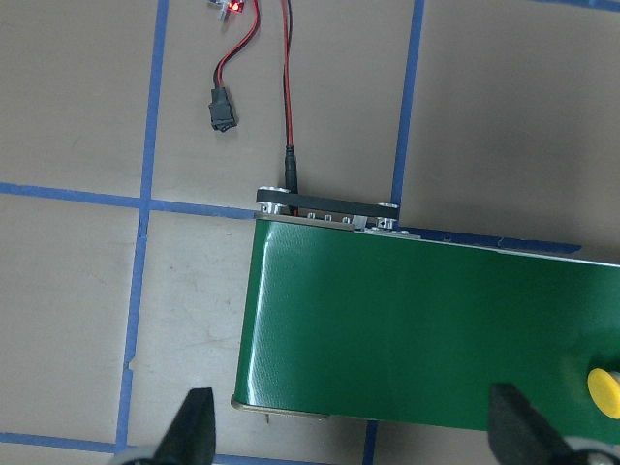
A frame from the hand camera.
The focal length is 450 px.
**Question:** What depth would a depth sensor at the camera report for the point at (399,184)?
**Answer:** 43.3 cm

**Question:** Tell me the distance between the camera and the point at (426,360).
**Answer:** 36.5 cm

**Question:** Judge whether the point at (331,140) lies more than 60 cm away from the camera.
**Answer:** No

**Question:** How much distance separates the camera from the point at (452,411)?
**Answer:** 36.6 cm

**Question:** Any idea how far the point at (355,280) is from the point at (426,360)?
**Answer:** 8.8 cm

